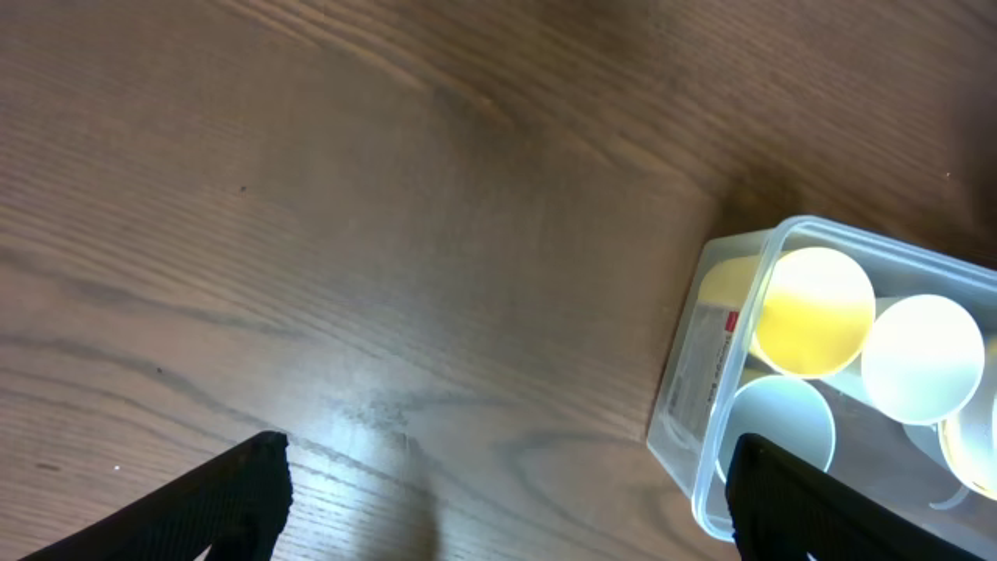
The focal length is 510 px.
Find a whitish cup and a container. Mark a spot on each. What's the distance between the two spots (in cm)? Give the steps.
Whitish cup: pixel (923, 352), depth ≈ 29.7 cm
Container: pixel (880, 465), depth ≈ 40.3 cm
Difference across the image ≈ 11.9 cm
Depth difference = 40.3 - 29.7 = 10.6 cm
Straight-line distance = sqrt(difference across the image^2 + depth difference^2) = sqrt(11.9^2 + 10.6^2) = 15.9 cm
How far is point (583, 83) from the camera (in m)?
0.352
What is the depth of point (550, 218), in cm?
35.5
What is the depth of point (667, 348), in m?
0.373
